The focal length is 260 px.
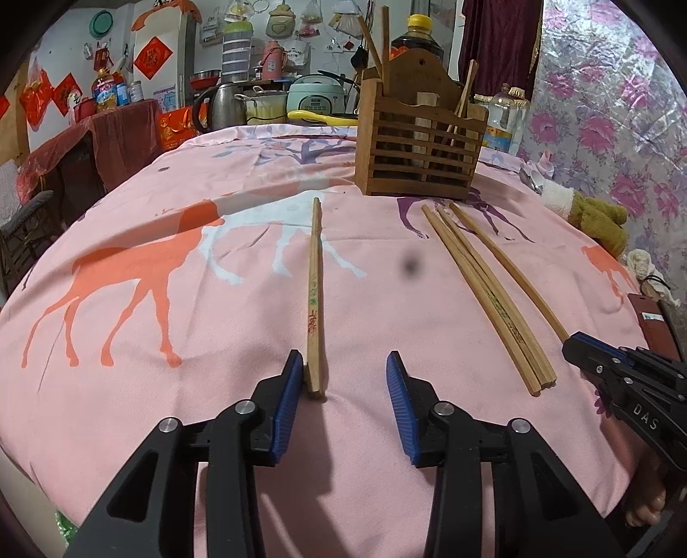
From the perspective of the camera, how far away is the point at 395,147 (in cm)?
25.2

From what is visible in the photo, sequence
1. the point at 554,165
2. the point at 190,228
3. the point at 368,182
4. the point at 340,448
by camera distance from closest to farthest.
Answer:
the point at 340,448 < the point at 190,228 < the point at 368,182 < the point at 554,165

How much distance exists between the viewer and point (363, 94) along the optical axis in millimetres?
238

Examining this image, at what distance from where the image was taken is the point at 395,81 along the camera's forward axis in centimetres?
23.7

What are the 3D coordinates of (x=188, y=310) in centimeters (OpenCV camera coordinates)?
(-9.6, 1.1, 14.2)

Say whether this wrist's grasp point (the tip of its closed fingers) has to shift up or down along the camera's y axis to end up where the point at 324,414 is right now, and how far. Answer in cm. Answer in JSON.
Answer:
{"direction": "down", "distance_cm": 1.8}

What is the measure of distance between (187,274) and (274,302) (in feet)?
0.245

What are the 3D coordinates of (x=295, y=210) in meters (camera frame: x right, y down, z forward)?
(-0.047, -0.079, 0.242)

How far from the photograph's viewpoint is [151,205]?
0.790 feet

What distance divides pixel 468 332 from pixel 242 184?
0.928 ft

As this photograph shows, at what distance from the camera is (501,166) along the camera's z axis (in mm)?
555

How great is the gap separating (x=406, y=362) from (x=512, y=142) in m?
0.923

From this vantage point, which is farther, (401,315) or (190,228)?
(190,228)

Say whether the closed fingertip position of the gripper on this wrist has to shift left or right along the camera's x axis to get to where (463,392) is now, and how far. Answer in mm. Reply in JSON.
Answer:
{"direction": "right", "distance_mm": 61}

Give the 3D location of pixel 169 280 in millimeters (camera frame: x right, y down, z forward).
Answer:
(-125, -8, 159)

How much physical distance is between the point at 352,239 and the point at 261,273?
80mm

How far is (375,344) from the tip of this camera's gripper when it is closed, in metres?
0.019

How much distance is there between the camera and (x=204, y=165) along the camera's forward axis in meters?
0.350

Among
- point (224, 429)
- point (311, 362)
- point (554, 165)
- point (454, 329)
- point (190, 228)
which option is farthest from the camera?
point (554, 165)

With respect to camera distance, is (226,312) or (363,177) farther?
(363,177)

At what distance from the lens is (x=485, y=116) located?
0.755 ft

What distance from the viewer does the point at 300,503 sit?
0.075 metres

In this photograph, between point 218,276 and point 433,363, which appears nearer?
point 433,363

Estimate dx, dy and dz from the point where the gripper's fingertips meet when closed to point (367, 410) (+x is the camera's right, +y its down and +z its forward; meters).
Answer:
(0.010, 0.018, -0.021)

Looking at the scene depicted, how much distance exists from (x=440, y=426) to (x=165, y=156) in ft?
2.114

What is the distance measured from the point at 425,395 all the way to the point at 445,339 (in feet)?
0.218

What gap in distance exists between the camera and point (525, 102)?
529 mm
